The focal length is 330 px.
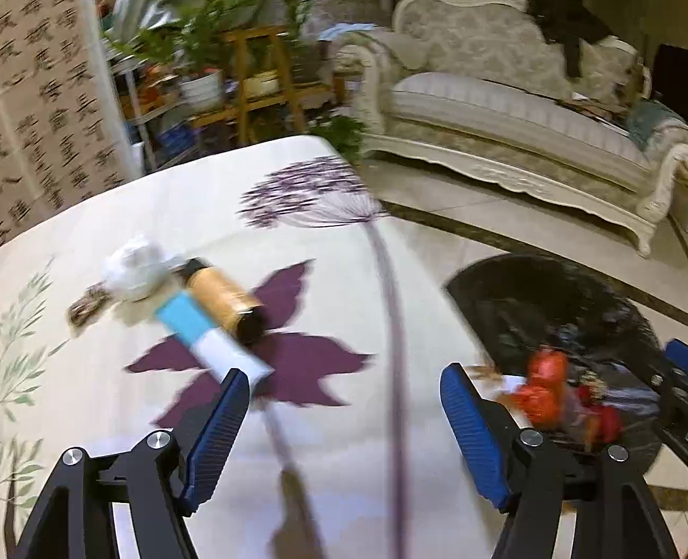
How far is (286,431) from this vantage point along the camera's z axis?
0.435 feet

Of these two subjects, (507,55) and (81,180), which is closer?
(81,180)

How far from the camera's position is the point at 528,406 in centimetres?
25.3

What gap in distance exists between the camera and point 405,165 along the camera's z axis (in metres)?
1.601

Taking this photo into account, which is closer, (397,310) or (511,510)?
(511,510)

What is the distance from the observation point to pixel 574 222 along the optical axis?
1.275m

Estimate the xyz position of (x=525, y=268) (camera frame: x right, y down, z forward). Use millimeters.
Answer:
(204, -14, 328)

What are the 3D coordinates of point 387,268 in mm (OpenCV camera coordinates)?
(27, -7, 201)

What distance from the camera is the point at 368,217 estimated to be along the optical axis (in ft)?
0.780

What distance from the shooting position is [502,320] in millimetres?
328

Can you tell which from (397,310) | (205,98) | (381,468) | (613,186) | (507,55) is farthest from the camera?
(507,55)

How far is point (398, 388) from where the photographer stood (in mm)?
144

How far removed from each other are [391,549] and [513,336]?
11.22 inches

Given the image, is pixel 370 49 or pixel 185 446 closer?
pixel 185 446

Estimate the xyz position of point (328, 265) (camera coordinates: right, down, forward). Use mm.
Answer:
(-9, -9, 205)

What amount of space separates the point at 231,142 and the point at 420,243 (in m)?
0.873

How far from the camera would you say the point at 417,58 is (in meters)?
1.453

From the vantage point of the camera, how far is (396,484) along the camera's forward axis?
0.373 feet

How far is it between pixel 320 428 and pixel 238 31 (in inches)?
45.82

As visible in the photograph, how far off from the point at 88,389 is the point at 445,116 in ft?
4.797

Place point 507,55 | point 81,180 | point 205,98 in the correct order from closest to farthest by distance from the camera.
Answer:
point 81,180 < point 205,98 < point 507,55

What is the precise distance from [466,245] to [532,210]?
484 millimetres

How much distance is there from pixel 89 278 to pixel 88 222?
0.380 feet
